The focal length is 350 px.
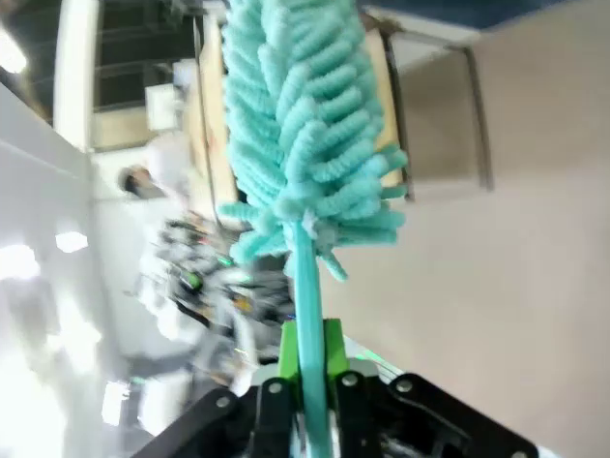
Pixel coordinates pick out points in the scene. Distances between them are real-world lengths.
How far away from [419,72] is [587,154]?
36.5cm

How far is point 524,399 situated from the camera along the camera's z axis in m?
0.45

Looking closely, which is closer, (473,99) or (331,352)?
(331,352)

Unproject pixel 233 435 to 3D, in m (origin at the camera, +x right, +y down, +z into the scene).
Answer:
(-0.021, 0.061, 0.091)

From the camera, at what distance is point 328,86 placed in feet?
0.42

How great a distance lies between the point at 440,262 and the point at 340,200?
1.913ft

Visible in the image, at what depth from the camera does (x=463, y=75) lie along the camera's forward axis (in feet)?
1.59

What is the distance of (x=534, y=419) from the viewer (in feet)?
1.39

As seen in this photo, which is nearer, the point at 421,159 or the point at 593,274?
the point at 593,274

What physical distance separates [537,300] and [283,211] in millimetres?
470

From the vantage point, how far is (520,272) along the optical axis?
456mm

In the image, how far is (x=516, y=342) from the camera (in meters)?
0.47

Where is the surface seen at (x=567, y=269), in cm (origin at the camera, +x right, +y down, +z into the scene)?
(34.6, 5.0, 37.0)

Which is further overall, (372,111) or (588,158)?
(588,158)

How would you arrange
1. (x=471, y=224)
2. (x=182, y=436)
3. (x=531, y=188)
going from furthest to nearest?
(x=471, y=224) > (x=531, y=188) > (x=182, y=436)

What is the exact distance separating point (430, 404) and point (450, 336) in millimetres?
632

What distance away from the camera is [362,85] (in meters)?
0.13

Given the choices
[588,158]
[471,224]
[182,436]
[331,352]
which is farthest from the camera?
[471,224]

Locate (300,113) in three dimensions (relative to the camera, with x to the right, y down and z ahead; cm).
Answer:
(-0.2, -4.2, 12.5)

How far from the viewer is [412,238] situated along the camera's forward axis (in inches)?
28.97

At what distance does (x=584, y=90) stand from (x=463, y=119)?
235 millimetres

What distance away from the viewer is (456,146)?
21.63 inches
